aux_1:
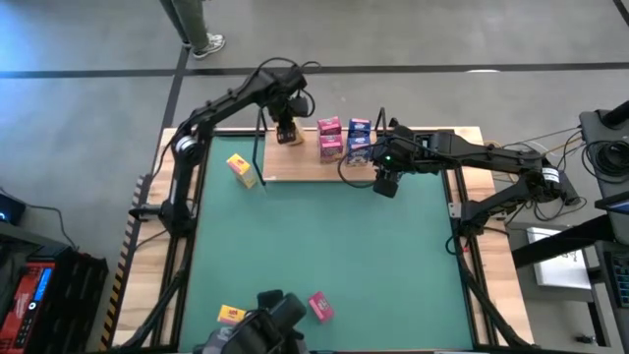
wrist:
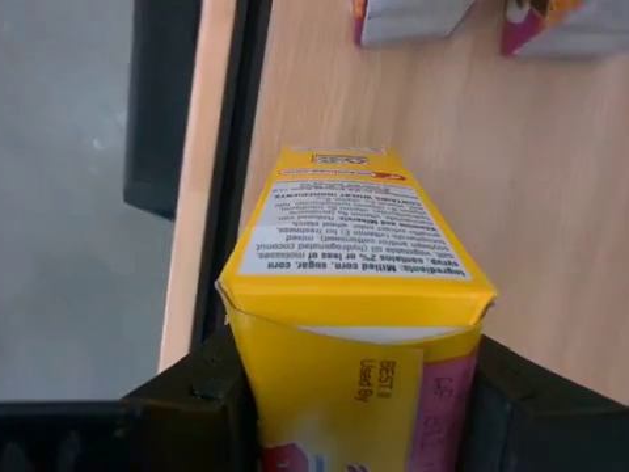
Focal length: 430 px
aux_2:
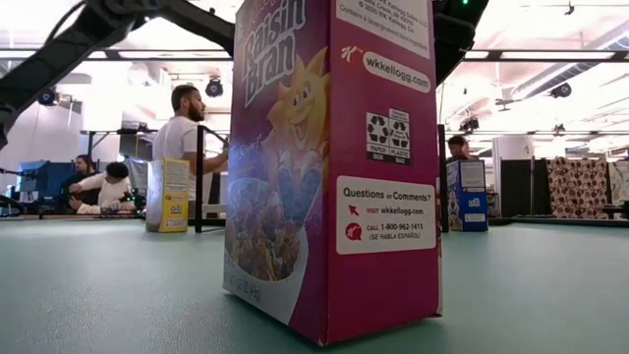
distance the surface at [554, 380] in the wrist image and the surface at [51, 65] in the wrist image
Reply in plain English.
I get 1280 mm.
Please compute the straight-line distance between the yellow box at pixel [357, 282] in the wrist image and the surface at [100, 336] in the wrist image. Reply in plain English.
Estimated: 1262 mm.
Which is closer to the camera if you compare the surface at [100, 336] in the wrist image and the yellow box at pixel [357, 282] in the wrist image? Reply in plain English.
The yellow box at pixel [357, 282] in the wrist image is nearer.
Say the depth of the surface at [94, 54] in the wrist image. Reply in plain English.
About 1028 mm.
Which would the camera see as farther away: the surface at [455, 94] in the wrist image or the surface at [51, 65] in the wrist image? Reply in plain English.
That would be the surface at [51, 65] in the wrist image.
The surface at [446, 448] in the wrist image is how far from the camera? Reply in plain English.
About 70 mm.
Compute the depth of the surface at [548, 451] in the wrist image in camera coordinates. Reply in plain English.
Approximately 51 mm.
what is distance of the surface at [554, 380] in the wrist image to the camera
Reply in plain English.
Maybe 65 mm.
